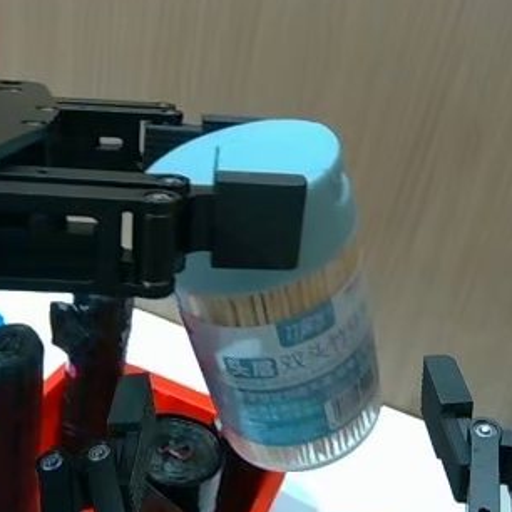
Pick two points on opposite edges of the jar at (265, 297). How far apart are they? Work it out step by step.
Physical size ≈ 4.4 cm
Endpoints: (180, 312), (360, 282)
Size in pixels = √((360 − 180)² + (312 − 282)²) = 182 px
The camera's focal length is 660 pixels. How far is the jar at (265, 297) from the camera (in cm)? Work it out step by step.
Distance = focal length × physical size ÷ size in pixels = 660 × 4.4 ÷ 182 = 16.0 cm
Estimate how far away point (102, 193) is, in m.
0.119
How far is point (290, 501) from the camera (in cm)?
49.5
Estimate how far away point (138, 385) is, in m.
0.154
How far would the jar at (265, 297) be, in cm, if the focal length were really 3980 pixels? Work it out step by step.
Distance = focal length × physical size ÷ size in pixels = 3980 × 4.4 ÷ 182 = 96.2 cm
